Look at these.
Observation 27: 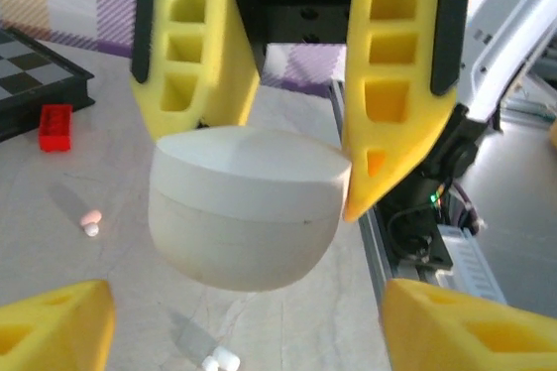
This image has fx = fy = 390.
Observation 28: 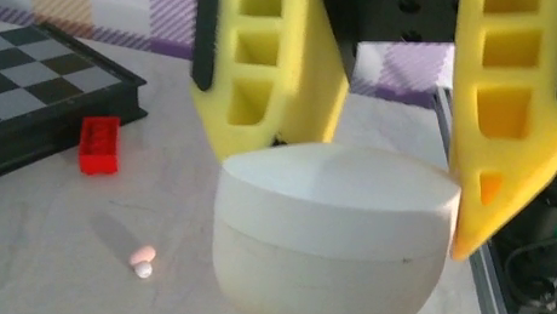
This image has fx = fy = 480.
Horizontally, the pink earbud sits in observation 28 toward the left.
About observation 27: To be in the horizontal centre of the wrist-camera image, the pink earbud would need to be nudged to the right.
